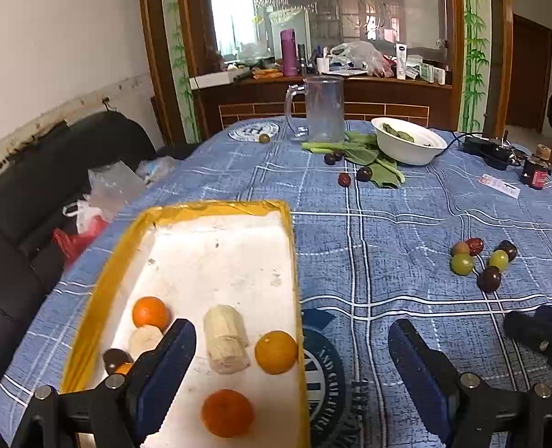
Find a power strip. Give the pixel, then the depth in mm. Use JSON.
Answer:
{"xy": [487, 150], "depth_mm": 469}

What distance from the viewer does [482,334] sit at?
0.619 feet

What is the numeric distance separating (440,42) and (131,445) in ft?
4.881

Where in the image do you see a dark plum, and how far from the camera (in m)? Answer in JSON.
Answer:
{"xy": [116, 357], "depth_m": 0.188}

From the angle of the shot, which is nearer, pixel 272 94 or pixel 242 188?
pixel 242 188

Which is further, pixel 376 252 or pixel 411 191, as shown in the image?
pixel 411 191

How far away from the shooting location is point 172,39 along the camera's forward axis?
1231 mm

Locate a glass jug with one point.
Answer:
(322,107)

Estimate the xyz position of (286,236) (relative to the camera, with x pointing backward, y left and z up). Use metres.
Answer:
(-0.328, -0.012, -0.014)

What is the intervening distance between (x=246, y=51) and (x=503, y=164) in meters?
1.307

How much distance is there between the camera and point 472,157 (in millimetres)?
491

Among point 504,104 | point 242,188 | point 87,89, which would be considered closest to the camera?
point 242,188

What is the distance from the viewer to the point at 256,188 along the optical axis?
0.431m

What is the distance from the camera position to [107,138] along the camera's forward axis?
1050 millimetres

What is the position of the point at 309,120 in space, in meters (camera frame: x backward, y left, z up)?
(-0.543, -0.065, 0.212)

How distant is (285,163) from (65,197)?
2.840 feet

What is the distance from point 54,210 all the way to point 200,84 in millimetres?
836

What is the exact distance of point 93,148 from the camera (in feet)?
3.212

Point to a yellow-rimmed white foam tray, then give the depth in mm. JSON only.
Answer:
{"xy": [221, 212], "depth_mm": 343}

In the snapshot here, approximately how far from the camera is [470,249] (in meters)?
0.266

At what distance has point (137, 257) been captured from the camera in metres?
0.301

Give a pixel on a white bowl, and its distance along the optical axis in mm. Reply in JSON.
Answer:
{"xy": [409, 148], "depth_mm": 426}
